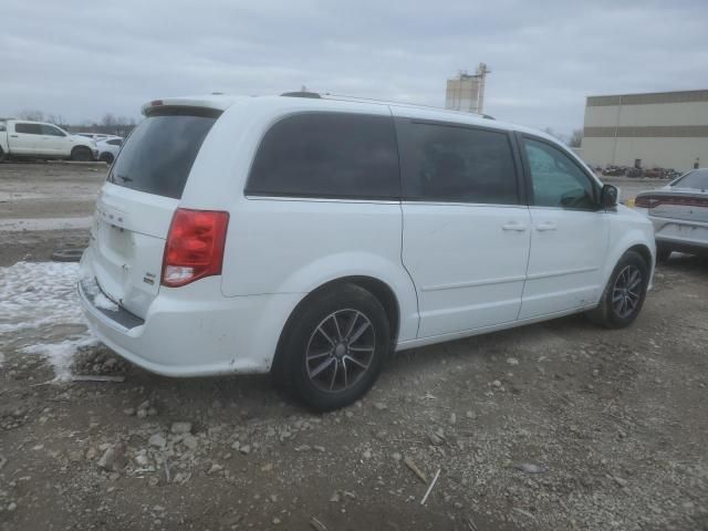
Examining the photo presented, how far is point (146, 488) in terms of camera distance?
8.80ft

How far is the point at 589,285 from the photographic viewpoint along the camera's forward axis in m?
4.89

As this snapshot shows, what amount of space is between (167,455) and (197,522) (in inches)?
20.9

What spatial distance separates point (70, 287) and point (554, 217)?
174 inches

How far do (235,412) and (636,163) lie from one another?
6056 centimetres

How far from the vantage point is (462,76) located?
21375 mm

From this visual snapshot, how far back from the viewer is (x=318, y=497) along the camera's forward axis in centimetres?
271

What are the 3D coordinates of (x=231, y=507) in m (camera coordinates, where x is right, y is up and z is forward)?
(-0.56, -1.10, 2.60)

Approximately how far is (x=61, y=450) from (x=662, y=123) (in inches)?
2586

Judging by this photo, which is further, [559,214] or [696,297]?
[696,297]

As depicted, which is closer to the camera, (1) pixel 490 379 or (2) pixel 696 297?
(1) pixel 490 379

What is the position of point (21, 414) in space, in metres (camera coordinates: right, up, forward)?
(-1.87, -0.84, 3.21)

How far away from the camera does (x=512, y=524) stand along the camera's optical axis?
262 centimetres

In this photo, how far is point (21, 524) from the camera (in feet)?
7.88

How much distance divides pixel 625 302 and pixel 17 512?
4.98 m

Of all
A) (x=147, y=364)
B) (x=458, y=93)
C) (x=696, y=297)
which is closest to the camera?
(x=147, y=364)

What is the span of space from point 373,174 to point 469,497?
185 centimetres

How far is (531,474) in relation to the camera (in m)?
3.01

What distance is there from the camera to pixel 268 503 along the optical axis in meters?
2.64

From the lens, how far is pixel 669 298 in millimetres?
6730

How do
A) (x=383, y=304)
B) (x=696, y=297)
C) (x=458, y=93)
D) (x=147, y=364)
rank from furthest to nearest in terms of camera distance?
(x=458, y=93), (x=696, y=297), (x=383, y=304), (x=147, y=364)

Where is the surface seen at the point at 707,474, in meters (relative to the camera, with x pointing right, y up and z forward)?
(1.90, -1.12, 3.08)

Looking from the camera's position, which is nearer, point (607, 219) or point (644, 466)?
point (644, 466)
